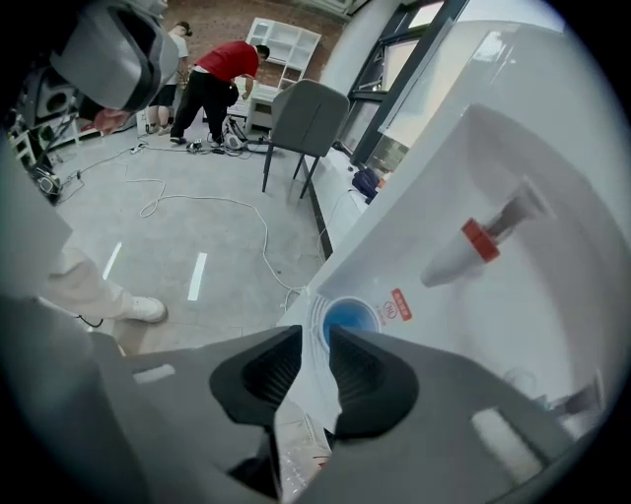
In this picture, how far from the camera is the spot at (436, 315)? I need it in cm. 9.9cm
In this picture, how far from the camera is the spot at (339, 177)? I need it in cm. 85.1cm
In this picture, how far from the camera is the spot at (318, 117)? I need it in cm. 64.9cm
